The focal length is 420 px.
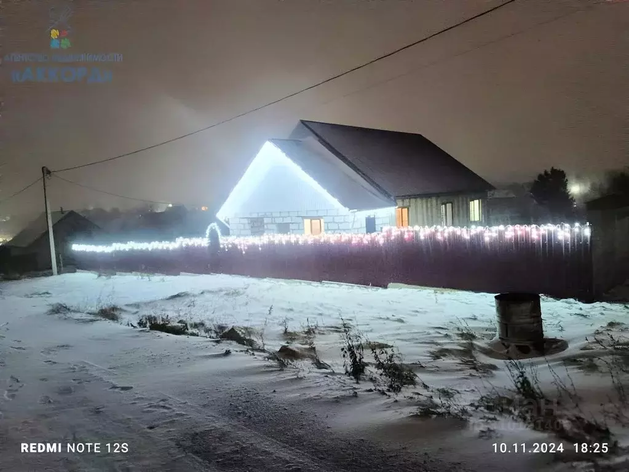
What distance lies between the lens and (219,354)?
6.77 m

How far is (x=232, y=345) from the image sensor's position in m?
7.45

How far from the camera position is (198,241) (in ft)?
71.4

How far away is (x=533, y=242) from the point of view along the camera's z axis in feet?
37.7

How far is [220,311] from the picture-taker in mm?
11219

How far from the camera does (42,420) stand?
14.9 ft

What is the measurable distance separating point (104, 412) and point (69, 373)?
1936 mm

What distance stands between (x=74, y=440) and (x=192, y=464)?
1.38m

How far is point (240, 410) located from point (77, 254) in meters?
33.4

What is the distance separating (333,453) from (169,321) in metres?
7.05

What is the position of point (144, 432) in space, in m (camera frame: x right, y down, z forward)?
(-1.66, 1.92, 4.13)

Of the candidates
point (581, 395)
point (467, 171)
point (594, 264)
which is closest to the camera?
point (581, 395)

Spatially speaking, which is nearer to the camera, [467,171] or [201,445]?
[201,445]

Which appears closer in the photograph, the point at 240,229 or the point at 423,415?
the point at 423,415

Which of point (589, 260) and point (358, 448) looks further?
point (589, 260)

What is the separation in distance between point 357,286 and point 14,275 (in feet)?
99.3

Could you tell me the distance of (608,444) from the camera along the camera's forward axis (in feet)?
11.5

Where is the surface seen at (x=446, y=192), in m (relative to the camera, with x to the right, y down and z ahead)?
(7.18, -2.36, 23.03)

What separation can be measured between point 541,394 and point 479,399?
65 cm

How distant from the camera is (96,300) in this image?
48.4 feet

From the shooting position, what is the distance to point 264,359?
6.42 meters

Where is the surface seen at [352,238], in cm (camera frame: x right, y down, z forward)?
(135, 8, 1527)

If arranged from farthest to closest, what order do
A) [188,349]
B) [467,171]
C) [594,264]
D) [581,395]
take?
[467,171], [594,264], [188,349], [581,395]
